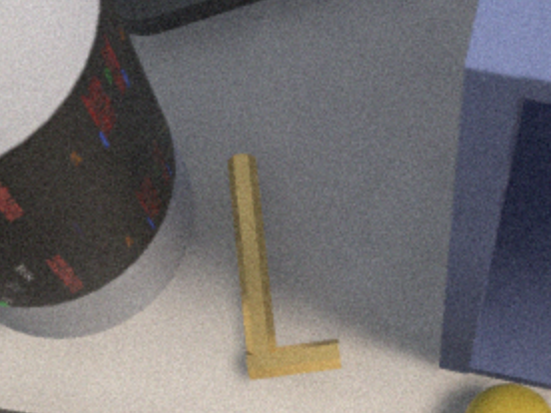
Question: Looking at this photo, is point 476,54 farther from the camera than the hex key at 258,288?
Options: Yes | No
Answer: No

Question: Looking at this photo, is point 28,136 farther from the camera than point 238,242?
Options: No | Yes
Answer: No

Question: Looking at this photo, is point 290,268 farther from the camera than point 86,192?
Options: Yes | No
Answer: Yes

